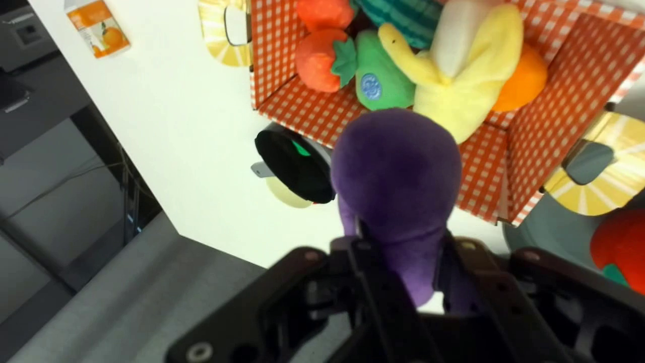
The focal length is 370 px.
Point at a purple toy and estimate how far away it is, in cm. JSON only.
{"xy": [398, 161], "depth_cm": 12.6}
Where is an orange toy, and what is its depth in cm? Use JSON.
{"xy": [527, 83], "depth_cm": 27.7}
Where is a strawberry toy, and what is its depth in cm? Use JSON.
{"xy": [319, 61], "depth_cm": 30.7}
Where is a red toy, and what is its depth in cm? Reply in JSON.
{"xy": [623, 247], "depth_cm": 31.3}
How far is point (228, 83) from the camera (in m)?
0.523
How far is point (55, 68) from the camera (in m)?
2.045
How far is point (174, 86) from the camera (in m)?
0.591
